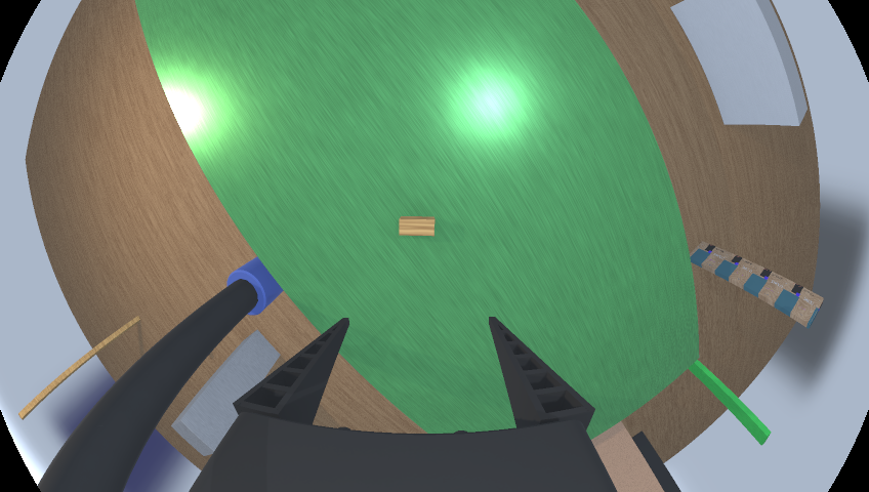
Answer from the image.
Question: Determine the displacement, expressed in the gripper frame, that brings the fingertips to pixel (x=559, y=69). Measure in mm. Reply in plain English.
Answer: I'd say 204 millimeters to the right, 263 millimeters up and 260 millimeters forward.

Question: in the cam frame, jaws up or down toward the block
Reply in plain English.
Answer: I'd say up.

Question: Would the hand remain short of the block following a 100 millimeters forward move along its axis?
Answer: Yes.

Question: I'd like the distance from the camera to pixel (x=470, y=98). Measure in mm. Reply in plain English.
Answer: 375 millimeters from the camera.

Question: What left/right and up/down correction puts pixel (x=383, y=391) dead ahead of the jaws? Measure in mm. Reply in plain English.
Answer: Translate 88 millimeters to the left and 318 millimeters down.

